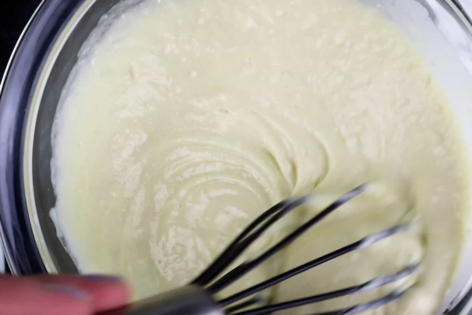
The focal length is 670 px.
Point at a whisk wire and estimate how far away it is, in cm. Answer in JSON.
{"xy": [312, 265], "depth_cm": 31.4}
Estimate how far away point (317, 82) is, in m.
0.392
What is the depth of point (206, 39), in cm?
40.1
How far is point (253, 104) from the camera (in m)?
0.399
